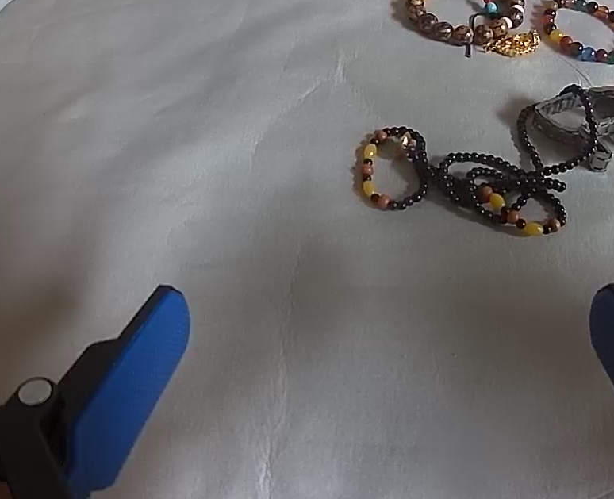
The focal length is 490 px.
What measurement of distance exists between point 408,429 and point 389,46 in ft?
0.651

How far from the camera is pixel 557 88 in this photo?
0.219 metres

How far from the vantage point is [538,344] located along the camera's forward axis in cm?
16.1

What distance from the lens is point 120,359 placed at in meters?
0.087

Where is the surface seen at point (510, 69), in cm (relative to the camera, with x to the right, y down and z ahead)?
(10.7, -9.4, 23.0)

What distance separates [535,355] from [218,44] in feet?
0.794

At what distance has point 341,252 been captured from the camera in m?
0.194

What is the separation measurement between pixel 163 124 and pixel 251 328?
12.5 centimetres

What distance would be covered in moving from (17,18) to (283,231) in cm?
35.9

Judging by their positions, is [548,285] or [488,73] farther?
[488,73]

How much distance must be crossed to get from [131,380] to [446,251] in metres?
0.134

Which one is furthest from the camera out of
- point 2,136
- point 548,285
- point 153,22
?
point 153,22

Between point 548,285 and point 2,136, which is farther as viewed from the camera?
point 2,136

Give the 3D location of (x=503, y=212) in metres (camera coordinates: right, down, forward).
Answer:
(0.078, -0.014, 0.185)

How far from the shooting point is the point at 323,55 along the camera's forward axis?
0.255 metres

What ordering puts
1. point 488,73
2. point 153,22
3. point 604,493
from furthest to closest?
point 153,22 → point 488,73 → point 604,493

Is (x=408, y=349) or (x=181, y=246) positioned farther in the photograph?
(x=181, y=246)

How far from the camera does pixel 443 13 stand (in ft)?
0.857

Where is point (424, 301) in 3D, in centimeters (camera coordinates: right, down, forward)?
(4.3, 2.0, 17.8)

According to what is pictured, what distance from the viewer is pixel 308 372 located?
174mm

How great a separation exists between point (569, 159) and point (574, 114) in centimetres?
3.1

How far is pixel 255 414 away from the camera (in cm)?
16.9

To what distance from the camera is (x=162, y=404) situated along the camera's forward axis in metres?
0.176
